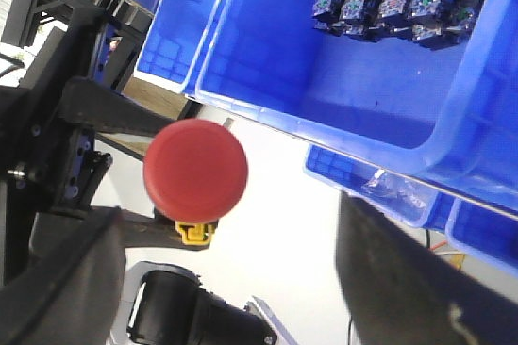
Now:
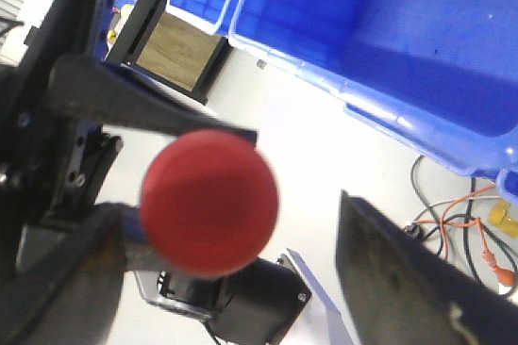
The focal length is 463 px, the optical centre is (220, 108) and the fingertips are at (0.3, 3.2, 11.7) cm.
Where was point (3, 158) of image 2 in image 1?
[21, 158]
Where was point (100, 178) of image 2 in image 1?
[93, 187]
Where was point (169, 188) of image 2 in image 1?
[166, 159]
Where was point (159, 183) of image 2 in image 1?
[159, 156]
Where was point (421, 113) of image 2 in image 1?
[359, 138]
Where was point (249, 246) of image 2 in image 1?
[228, 198]
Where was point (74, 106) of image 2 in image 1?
[81, 116]
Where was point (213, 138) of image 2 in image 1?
[198, 123]
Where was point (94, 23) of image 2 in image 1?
[94, 56]
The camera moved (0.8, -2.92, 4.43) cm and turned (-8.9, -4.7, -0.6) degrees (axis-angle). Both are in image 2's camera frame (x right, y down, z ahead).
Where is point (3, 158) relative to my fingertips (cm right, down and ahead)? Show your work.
Same point in image 1: (21, 158)
Lens distortion: small
With the camera's turn undone = (21, 158) rotated by (8.9, 4.7, 0.6) degrees = (65, 84)
Shift in y = 84 - 158 = -74 px
Pixels from centre = 84 - 108 = -24 px
Depth = (focal length · move down - pixels from centre · move ahead) / shift = (463 · (-2.92) - (-24) · 4.43) / (-74) = (-1351.96 - (-106.32)) / (-74) = -1245.64 / (-74) = 16.8 cm
Right of the camera = (x - centre x) · depth / focal length = (3 - 220) · 16.8 / 463 = -7.9 cm
Down from the camera = (y - centre y) · depth / focal length = (158 - 108) · 16.8 / 463 = 1.8 cm
Offset = (right, down, depth) - fingertips = (-7.9, 1.8, 16.8) - (0.3, 3.2, 11.7) = (-8.2, -1.4, 5.1) cm
Would closing now pinch that exact spot? no
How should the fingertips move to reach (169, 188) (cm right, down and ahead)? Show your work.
Same point in image 1: (166, 159)
Lens distortion: small
With the camera's turn undone = (166, 159) rotated by (8.9, 4.7, 0.6) degrees = (204, 86)
Shift in y = 86 - 188 = -102 px
Pixels from centre = 86 - 108 = -22 px
Depth = (focal length · move down - pixels from centre · move ahead) / shift = (463 · (-2.92) - (-22) · 4.43) / (-102) = (-1351.96 - (-97.46)) / (-102) = -1254.5 / (-102) = 12.3 cm
Right of the camera = (x - centre x) · depth / focal length = (169 - 220) · 12.3 / 463 = -1.4 cm
Down from the camera = (y - centre y) · depth / focal length = (188 - 108) · 12.3 / 463 = 2.1 cm
Offset = (right, down, depth) - fingertips = (-1.4, 2.1, 12.3) - (0.3, 3.2, 11.7) = (-1.7, -1.1, 0.6) cm
Would closing now pinch that exact spot? maybe
